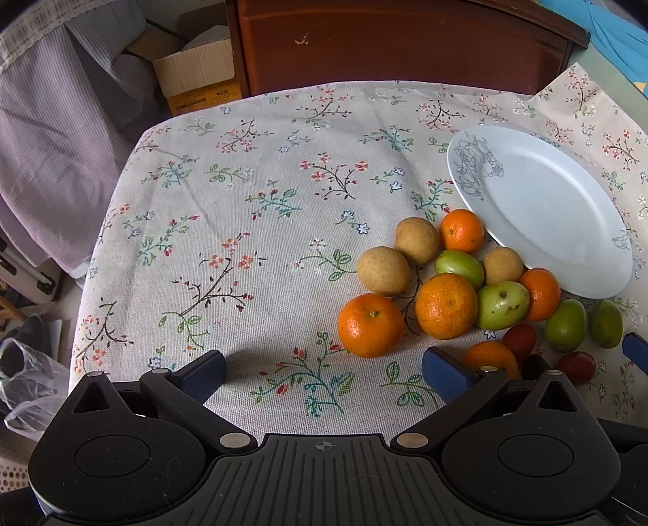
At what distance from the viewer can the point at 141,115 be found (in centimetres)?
37.3

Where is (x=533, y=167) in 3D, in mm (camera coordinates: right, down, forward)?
(211, -113, 236)

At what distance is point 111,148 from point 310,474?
0.484 metres

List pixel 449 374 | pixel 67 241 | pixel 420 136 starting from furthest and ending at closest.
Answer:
pixel 67 241
pixel 420 136
pixel 449 374

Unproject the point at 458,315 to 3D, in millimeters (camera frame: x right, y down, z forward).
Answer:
(66, 18, 139)

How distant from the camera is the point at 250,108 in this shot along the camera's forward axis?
0.286 meters

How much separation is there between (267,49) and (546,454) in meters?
0.369

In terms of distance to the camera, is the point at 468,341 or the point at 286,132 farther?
the point at 286,132

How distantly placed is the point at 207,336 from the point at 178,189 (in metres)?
0.140

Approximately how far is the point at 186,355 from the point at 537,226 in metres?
0.265

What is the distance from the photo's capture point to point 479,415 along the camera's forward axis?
72 millimetres

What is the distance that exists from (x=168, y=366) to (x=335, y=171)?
186 mm

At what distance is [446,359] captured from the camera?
0.119m

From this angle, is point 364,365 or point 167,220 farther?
point 167,220

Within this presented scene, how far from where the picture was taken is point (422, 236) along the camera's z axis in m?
0.169

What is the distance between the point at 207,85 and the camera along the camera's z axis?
381 millimetres

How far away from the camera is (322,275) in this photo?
0.599ft

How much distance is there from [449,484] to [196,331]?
0.154 metres

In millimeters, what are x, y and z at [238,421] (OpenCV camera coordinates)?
(-44, 72, 137)

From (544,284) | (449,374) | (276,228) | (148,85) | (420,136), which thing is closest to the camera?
(449,374)

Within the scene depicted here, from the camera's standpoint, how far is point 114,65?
26.4 centimetres

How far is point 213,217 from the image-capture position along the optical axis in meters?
0.209

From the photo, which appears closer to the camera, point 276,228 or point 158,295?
point 158,295
